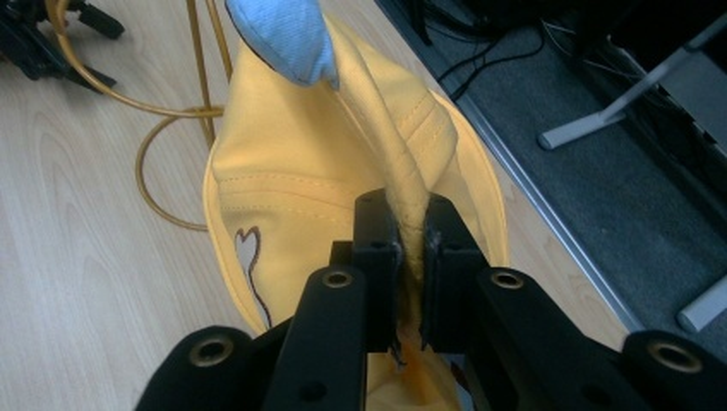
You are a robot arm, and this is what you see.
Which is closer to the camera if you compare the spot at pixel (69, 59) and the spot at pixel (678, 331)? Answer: the spot at pixel (69, 59)
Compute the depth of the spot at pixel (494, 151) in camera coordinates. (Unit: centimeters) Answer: about 132.1 centimetres
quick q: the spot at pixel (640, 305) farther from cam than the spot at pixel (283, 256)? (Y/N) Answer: Y
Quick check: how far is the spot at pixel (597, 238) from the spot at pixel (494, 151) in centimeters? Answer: about 45.3 centimetres
